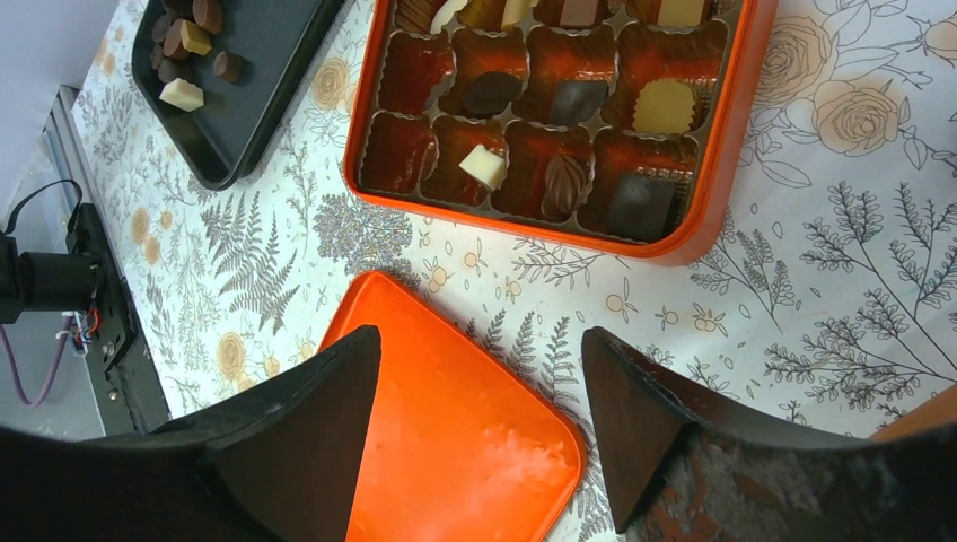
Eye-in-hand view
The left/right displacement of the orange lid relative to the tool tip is 0.2 inches left.
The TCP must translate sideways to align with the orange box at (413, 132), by 1.5 inches left.
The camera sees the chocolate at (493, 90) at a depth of 10.0 inches.
